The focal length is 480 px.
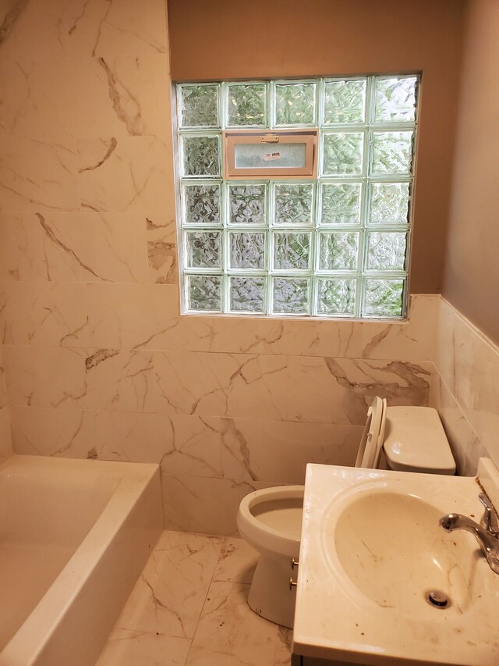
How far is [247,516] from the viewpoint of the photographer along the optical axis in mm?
1641

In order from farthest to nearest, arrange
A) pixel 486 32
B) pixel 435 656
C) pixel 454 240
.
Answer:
pixel 454 240 > pixel 486 32 > pixel 435 656

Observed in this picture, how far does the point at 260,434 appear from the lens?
6.44 feet

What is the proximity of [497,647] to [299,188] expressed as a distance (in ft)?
4.93

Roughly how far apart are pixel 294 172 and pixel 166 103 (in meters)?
0.52

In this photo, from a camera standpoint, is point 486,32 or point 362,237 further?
point 362,237

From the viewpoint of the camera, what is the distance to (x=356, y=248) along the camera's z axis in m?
1.82

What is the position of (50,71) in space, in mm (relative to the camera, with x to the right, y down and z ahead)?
(-741, -972, 1793)

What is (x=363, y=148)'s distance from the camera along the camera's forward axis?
174 cm

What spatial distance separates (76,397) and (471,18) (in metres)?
1.95

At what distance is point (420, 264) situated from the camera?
1.73m

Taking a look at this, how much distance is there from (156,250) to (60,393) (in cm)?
76

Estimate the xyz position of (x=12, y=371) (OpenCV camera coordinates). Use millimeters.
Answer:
(-1024, 165, 2078)

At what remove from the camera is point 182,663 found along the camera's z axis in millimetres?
1530

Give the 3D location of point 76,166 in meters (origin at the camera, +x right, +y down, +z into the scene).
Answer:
(-0.66, -0.64, 1.85)

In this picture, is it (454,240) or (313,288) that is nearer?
(454,240)

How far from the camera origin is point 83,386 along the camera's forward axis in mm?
2049

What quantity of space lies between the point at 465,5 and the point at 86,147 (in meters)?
1.37

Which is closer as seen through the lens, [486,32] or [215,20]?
[486,32]

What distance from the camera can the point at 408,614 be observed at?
2.97 feet

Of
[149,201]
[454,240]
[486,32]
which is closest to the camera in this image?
[486,32]

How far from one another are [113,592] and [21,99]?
1827mm

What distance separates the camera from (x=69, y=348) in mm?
2018
